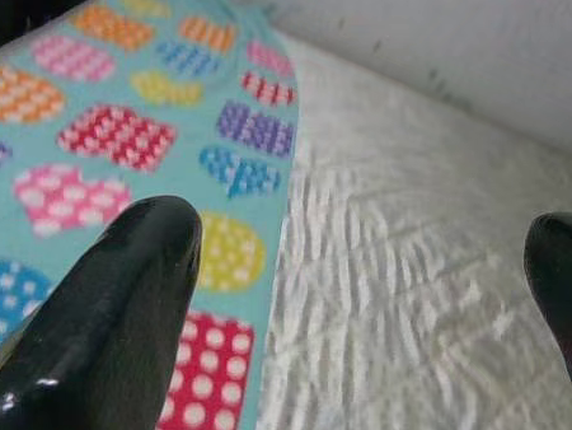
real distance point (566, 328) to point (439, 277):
0.705 meters
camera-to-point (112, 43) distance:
0.942 meters
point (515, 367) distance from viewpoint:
0.662 meters
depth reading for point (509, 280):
0.826 meters
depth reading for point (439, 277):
0.760 meters
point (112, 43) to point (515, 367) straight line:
0.846 meters
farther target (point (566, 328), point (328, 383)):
point (328, 383)
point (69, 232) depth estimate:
0.578 meters
